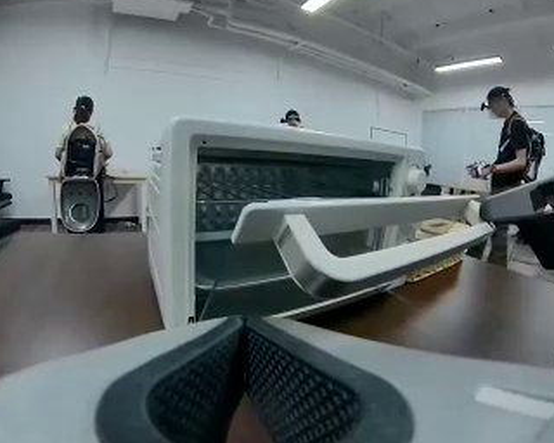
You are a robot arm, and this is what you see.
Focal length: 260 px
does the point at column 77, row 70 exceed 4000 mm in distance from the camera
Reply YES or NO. NO.
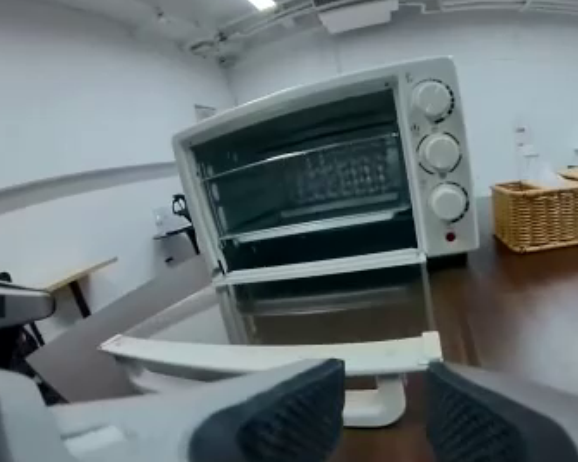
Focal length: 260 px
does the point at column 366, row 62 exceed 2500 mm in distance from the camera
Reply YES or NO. YES.
